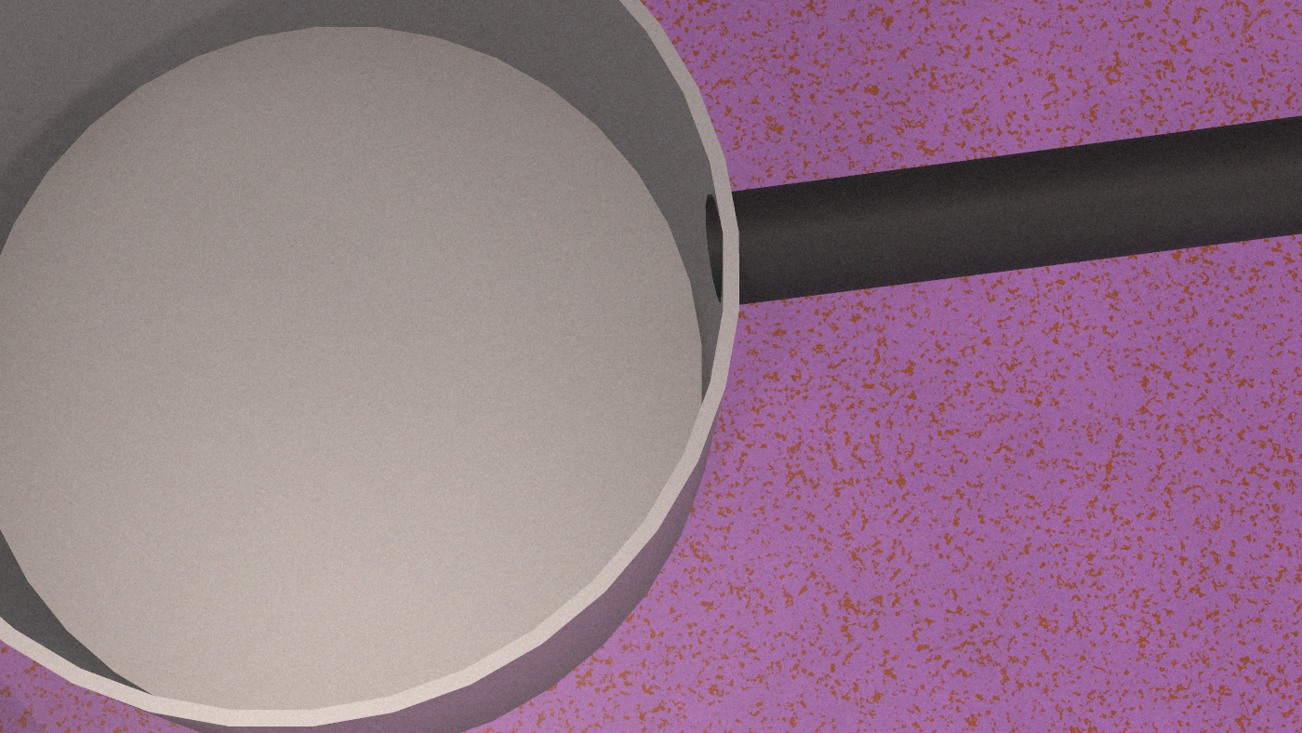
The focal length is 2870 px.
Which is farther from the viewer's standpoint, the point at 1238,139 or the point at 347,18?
the point at 347,18

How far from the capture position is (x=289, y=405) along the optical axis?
2.039 ft

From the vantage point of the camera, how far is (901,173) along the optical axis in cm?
53.7

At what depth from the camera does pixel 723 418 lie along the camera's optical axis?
0.625 meters

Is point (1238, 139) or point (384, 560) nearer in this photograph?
point (1238, 139)

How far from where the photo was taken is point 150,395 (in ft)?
2.040

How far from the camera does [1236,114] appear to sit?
639mm

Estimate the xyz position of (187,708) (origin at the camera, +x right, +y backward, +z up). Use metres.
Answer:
(-0.084, -0.517, -0.062)

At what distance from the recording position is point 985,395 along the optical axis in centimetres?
62.6

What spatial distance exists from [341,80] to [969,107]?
0.140 metres

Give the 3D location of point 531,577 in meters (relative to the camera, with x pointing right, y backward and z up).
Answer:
(-0.026, -0.613, -0.045)

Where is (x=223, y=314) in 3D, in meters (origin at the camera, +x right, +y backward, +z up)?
(-0.093, -0.626, 0.011)

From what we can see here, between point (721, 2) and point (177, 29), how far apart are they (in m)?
0.121

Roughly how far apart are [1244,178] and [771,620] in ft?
0.505

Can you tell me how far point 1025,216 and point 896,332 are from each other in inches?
4.14

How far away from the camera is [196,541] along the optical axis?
615 mm

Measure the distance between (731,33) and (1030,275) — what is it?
0.086 m

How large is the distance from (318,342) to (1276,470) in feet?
0.689

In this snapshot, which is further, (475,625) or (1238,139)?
(475,625)

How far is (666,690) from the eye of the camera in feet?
2.008

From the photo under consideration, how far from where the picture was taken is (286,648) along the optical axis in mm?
610
